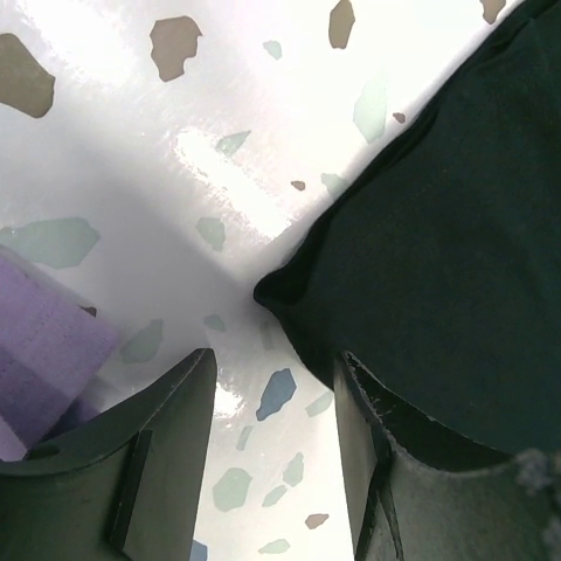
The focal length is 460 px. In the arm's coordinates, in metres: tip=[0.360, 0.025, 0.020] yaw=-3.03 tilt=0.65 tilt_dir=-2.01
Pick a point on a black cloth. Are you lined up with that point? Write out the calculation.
Black cloth: pixel (486, 268)
Where the gripper would land if lowered vertically: (262, 345)
Gap right in the image ~ 0.097 m
Gap up in the image ~ 0.019 m
Image right, in the arm's axes = (cos(yaw), sin(yaw)) = (cos(-3.03), sin(-3.03)) = (-0.994, -0.111)
Image up, in the arm's axes = (-sin(yaw), cos(yaw)) = (0.111, -0.994)
Move = gap right * image right + gap up * image up = 0.097 * (-0.994, -0.111) + 0.019 * (0.111, -0.994) = (-0.094, -0.030) m
Goal = tip + move = (0.360, 0.025) + (-0.094, -0.030) = (0.266, -0.005) m
Length of the move = sqrt((-0.094)**2 + (-0.030)**2) = 0.099 m
Lined up (within 0.02 m)? 0.099 >= 0.02, so no
